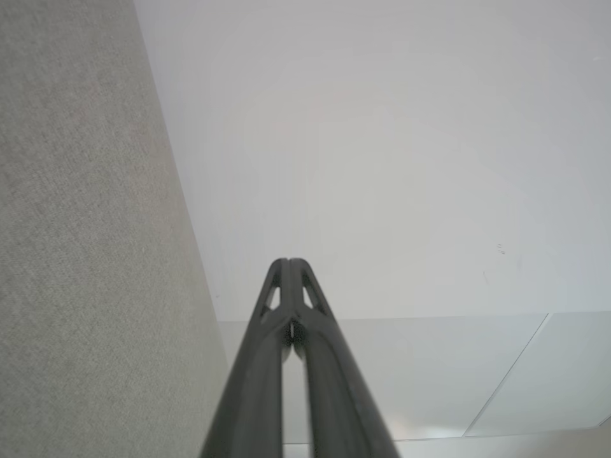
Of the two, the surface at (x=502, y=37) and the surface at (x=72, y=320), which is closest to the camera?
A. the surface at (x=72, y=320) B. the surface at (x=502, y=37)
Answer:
A
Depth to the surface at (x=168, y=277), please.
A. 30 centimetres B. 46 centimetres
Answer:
A
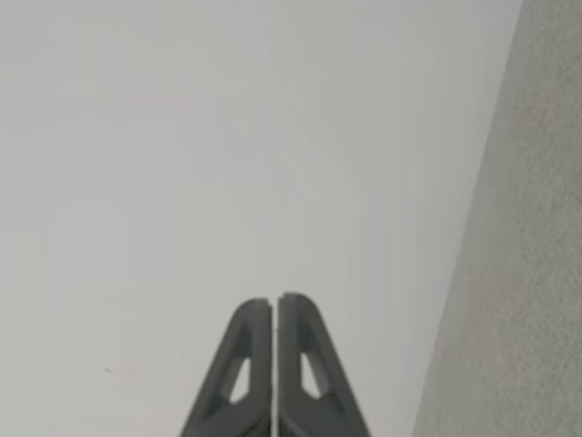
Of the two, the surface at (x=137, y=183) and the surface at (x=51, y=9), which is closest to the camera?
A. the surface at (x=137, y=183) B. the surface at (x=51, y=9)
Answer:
B
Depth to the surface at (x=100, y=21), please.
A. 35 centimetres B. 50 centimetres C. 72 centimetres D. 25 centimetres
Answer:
B
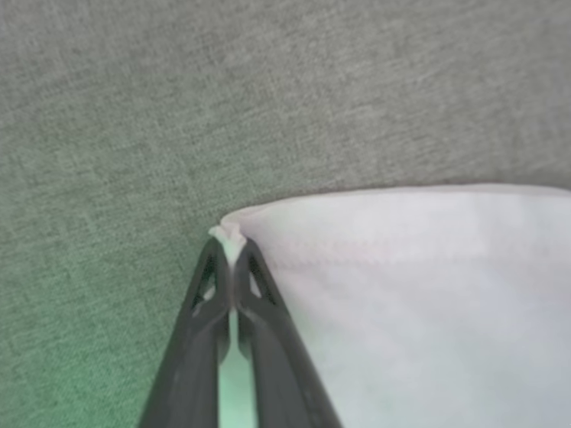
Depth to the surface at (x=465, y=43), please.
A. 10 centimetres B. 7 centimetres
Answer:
A
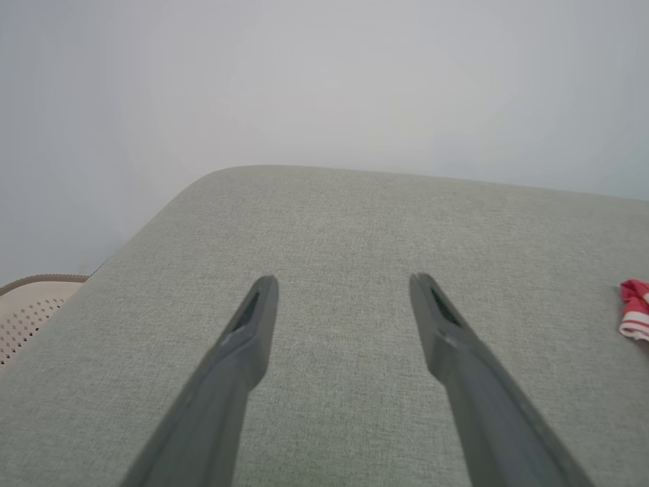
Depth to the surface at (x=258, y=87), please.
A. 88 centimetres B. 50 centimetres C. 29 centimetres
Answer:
B
